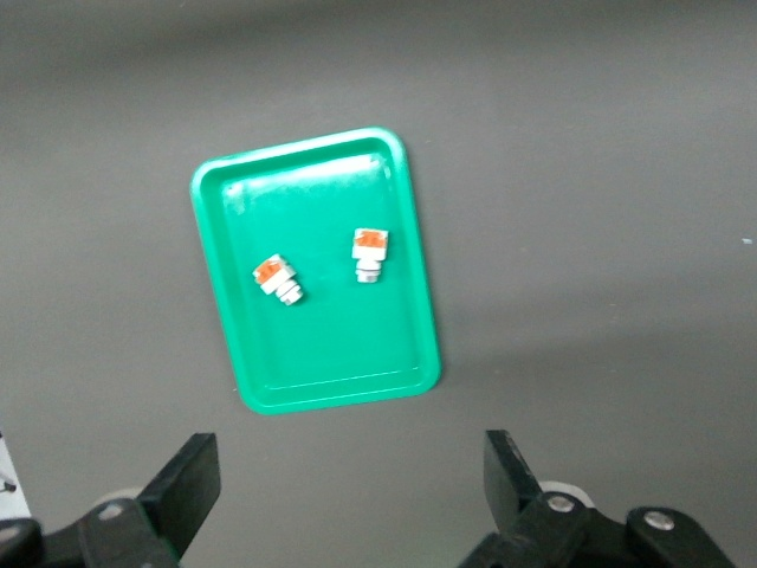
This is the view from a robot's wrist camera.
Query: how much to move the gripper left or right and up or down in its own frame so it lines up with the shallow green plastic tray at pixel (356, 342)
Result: Left 0.9 inches, down 1.8 inches
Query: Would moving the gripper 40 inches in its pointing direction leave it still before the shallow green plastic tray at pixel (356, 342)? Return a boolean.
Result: False
